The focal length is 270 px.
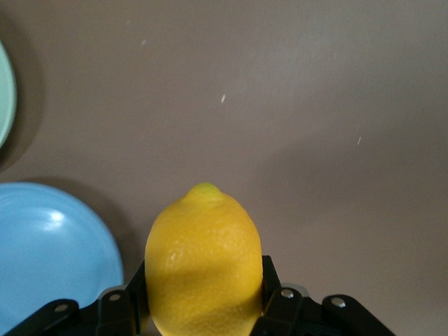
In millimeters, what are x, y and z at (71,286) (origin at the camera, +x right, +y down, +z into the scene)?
(-166, 126, 288)

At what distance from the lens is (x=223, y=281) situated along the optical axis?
0.382ft

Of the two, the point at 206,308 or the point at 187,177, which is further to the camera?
the point at 187,177

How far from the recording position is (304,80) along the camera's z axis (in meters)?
0.29

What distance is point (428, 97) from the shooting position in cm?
30.0

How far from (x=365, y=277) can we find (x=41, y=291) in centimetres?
36.3

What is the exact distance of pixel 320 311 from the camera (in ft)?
0.35

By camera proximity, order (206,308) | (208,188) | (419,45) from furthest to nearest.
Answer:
(419,45) → (208,188) → (206,308)

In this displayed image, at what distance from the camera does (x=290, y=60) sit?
0.950 ft

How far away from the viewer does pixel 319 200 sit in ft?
0.99

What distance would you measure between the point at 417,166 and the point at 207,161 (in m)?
0.24

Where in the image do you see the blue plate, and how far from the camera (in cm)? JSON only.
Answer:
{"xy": [48, 244], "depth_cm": 28.3}

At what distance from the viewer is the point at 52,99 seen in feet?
0.92

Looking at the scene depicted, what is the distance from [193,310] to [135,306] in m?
0.03

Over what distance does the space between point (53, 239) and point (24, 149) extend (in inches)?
3.92

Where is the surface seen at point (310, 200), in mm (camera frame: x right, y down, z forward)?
(94, 35, 303)

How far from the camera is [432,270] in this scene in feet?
1.04

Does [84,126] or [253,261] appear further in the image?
[84,126]
